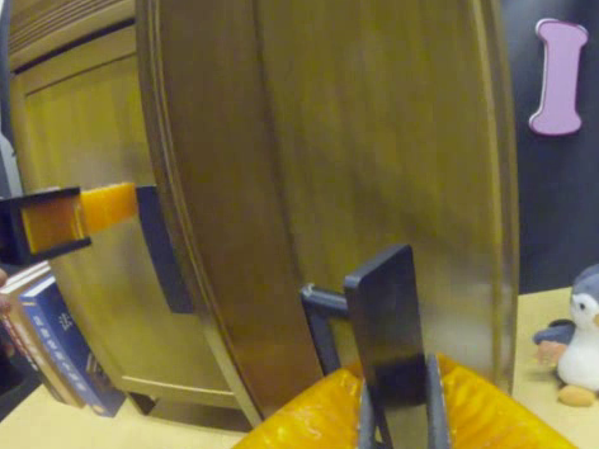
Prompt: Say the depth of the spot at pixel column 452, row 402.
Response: about 105 millimeters

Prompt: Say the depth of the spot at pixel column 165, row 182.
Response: about 131 millimeters

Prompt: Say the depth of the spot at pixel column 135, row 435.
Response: about 560 millimeters

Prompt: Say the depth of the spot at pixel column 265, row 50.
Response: about 143 millimeters

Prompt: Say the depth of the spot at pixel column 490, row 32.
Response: about 259 millimeters

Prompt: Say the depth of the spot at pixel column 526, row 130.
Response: about 817 millimeters

